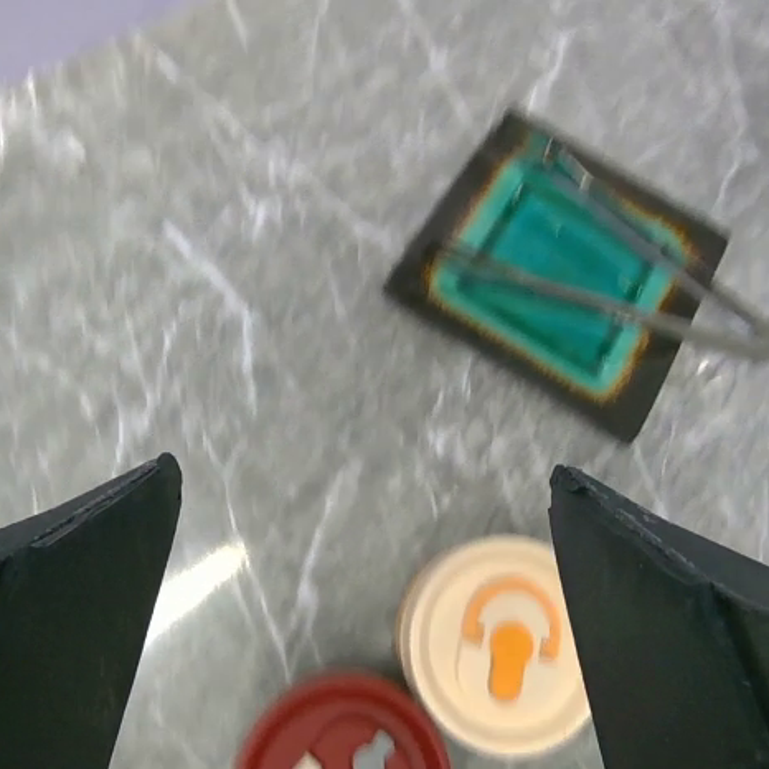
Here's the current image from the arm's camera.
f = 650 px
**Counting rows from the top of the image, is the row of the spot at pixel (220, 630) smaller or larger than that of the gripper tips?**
Larger

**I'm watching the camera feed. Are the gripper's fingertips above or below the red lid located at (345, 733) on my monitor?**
Above

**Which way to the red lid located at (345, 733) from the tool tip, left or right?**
Left

